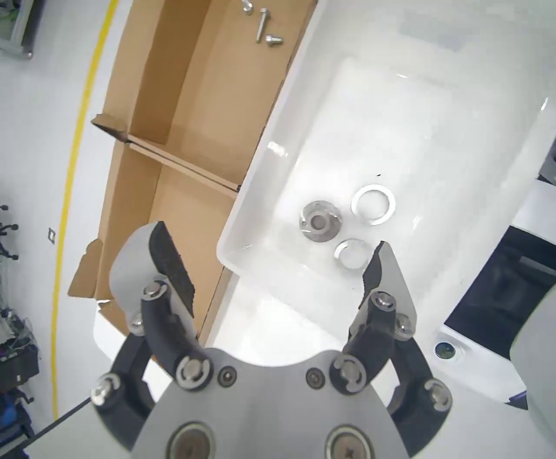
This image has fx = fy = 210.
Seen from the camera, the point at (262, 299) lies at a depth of 0.331 m.
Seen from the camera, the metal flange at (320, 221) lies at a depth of 0.267 m.
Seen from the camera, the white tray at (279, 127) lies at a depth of 0.207 m.
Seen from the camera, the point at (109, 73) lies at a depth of 1.371 m.
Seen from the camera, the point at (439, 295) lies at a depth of 0.248 m.
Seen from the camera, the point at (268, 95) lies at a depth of 0.290 m.
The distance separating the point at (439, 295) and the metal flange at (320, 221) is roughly 0.174 m.
